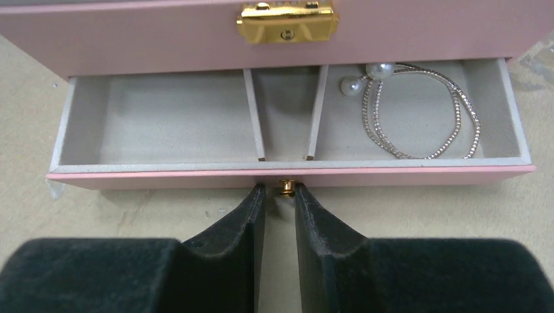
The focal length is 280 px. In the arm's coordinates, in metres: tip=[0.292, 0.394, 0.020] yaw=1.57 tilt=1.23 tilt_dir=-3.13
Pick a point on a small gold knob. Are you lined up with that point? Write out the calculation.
Small gold knob: at (287, 192)
Where the gripper would land if lowered vertically: (279, 190)
Offset right in the image ~ 0.005 m
Offset up in the image ~ -0.004 m
Image right, in the arm's axes = (cos(yaw), sin(yaw)) = (cos(1.57), sin(1.57)) = (0.001, 1.000)
Image up, in the arm's axes = (-sin(yaw), cos(yaw)) = (-1.000, 0.001)
Move = offset right * image right + offset up * image up = 0.005 * (0.001, 1.000) + (-0.004) * (-1.000, 0.001) = (0.004, 0.005) m
New position = tip + move = (0.292, 0.394) + (0.004, 0.005) = (0.296, 0.399) m
Length of the move = sqrt(0.004**2 + 0.005**2) = 0.006 m
Lined up (within 0.02 m)? 0.006 < 0.02, so yes
